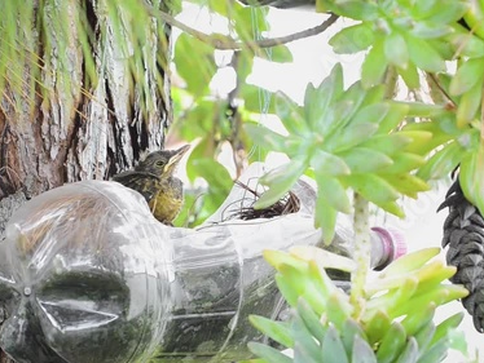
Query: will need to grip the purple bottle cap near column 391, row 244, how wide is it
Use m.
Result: I'd estimate 0.03 metres.
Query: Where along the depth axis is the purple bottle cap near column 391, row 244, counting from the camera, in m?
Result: Estimated at 1.24 metres.
